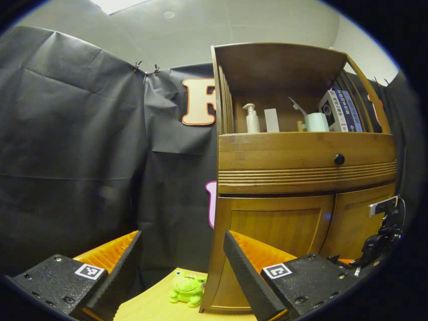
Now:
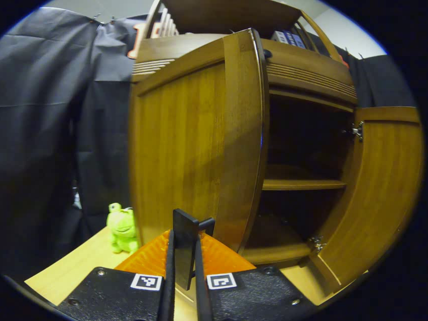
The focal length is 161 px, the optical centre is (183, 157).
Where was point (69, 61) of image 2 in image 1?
[123, 127]
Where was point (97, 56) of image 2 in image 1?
[151, 120]
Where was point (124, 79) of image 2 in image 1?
[183, 152]
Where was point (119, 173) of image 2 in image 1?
[179, 240]
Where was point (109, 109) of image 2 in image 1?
[170, 182]
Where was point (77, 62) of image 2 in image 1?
[132, 128]
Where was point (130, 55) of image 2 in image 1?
[185, 120]
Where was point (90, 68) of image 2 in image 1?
[145, 136]
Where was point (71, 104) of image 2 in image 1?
[134, 180]
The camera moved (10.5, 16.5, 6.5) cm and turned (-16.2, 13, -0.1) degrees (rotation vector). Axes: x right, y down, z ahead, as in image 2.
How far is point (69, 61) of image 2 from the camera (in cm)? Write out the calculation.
Match in image 1: (123, 127)
Lens distortion: too large to triangulate
Depth by eye: about 44.7 cm
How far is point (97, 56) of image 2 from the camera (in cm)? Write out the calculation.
Match in image 1: (151, 120)
Lens distortion: too large to triangulate
Depth by eye: about 57.2 cm
